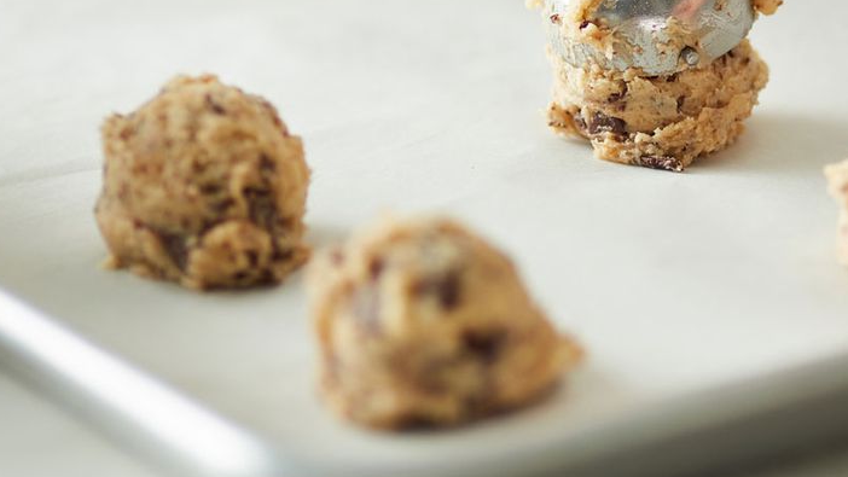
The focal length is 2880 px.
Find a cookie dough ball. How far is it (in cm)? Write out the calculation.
Pixel: (429, 327)
Endpoints: (309, 295), (570, 367)
Size in pixels = √((570 - 309)² + (367 - 295)²) = 271 px
True size ≈ 4.9 cm
Depth = focal length · true size / size in pixels = 2880 · 4.9 / 271 = 52.1 cm
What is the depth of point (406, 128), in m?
0.659
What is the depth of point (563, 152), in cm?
64.4
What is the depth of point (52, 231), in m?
0.609
